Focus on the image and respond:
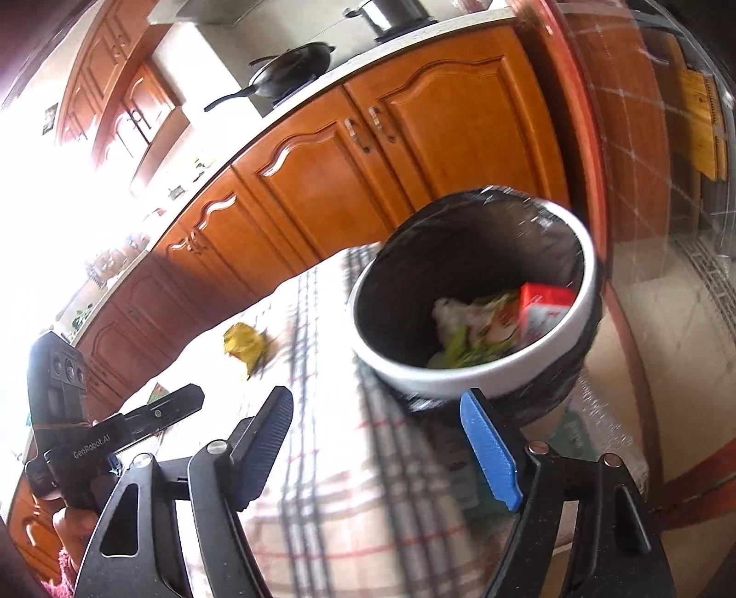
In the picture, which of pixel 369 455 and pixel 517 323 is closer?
pixel 369 455

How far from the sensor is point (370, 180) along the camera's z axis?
72.6cm

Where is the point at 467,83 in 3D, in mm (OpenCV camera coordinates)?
(215, -537, 467)

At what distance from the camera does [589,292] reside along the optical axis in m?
0.131

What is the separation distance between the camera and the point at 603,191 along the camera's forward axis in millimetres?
435

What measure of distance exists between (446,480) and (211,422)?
263mm

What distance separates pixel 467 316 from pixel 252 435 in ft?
0.856

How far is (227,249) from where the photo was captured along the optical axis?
105.0 cm

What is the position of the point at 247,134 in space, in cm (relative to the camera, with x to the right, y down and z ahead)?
(-37.4, -53.4, 65.1)

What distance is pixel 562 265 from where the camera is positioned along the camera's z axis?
206mm

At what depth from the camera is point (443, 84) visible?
0.483 meters

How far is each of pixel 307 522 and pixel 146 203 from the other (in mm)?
2507

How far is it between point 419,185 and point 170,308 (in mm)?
1402

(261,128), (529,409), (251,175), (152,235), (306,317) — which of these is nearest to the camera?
(529,409)

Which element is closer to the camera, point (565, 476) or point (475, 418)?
point (565, 476)

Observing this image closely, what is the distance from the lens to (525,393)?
142mm

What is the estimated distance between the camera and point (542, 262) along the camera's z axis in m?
0.242
